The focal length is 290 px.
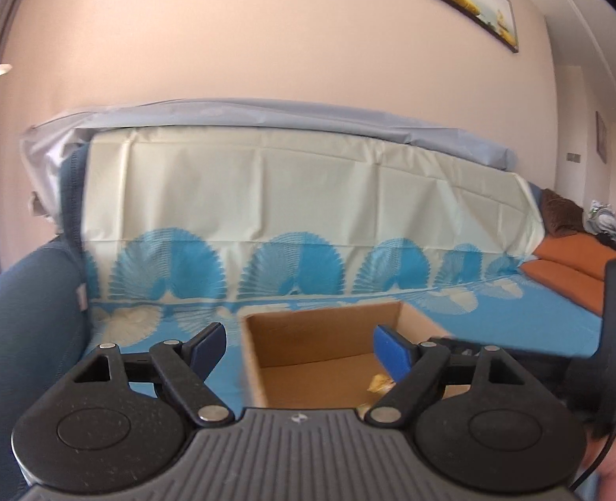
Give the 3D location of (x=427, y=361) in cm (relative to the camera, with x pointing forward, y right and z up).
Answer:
(8.2, 3.8, -3.4)

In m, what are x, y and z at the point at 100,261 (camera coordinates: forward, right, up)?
(0.505, -0.437, -0.022)

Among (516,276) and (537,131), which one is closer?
(516,276)

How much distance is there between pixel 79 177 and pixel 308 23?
77.9 cm

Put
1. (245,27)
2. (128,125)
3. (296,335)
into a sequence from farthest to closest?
(245,27), (128,125), (296,335)

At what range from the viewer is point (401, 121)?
0.861m

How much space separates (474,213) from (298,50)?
79.0 cm

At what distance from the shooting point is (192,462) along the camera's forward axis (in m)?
0.042

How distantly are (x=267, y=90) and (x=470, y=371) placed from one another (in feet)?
2.734

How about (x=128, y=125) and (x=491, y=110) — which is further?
(x=491, y=110)

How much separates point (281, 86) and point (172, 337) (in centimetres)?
70.5

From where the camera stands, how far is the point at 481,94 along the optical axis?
39.68 inches

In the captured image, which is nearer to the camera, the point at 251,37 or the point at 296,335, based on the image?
the point at 296,335

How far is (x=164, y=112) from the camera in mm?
550

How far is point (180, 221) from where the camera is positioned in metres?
0.580

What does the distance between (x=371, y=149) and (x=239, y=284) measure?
0.487m

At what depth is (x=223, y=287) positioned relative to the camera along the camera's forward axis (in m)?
0.620

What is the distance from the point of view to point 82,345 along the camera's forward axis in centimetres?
42.1

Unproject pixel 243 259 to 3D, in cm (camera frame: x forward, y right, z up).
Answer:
(63.2, -14.1, -2.0)

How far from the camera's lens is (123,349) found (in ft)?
1.474

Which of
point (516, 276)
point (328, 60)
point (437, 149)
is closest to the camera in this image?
point (328, 60)

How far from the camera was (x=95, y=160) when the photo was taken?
0.491 m

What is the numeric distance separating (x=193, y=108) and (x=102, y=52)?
15.44 inches
